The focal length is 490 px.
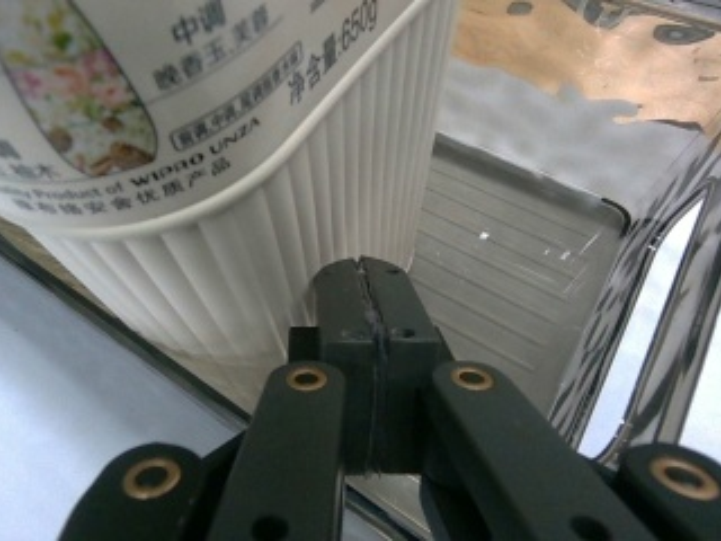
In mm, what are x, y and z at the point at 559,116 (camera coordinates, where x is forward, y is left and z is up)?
(184, -72, 56)

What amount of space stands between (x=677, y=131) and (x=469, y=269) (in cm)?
7.8

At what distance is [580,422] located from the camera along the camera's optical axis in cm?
15.7

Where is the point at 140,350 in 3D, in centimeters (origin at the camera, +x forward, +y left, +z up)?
(16.8, 7.8, -2.9)

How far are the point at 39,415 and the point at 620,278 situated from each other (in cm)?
20.6

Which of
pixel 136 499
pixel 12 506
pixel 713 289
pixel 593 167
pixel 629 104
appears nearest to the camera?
pixel 136 499

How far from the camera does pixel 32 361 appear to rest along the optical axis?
0.168 m

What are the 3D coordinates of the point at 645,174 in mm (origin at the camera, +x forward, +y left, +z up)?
(183, -101, 34)

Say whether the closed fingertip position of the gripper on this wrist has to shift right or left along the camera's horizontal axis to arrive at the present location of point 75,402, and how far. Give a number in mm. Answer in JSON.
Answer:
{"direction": "left", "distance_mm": 98}

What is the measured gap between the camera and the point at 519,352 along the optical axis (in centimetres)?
17.3

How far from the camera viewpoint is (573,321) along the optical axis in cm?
17.9

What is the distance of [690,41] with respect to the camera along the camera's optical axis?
0.148m

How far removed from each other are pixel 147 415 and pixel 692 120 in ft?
0.656

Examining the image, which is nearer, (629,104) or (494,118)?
(629,104)

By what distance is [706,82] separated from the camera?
153mm

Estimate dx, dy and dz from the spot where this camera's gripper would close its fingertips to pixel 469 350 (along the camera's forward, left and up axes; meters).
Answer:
(0.059, -0.039, -0.021)

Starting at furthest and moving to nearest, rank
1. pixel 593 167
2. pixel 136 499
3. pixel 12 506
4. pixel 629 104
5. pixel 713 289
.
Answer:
pixel 593 167, pixel 629 104, pixel 12 506, pixel 713 289, pixel 136 499

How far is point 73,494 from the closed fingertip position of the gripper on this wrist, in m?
0.116

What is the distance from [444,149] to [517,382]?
3.99 inches

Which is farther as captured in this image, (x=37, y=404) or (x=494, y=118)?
(x=494, y=118)

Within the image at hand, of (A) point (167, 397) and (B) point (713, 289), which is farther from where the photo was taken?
(A) point (167, 397)

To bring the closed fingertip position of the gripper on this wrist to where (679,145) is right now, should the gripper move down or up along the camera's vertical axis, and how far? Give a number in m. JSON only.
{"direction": "up", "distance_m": 0.047}

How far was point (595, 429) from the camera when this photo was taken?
0.160 metres

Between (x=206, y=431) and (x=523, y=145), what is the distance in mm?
161

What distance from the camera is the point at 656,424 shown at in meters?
0.090

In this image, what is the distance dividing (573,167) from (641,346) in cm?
7.0

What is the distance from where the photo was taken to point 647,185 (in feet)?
0.609
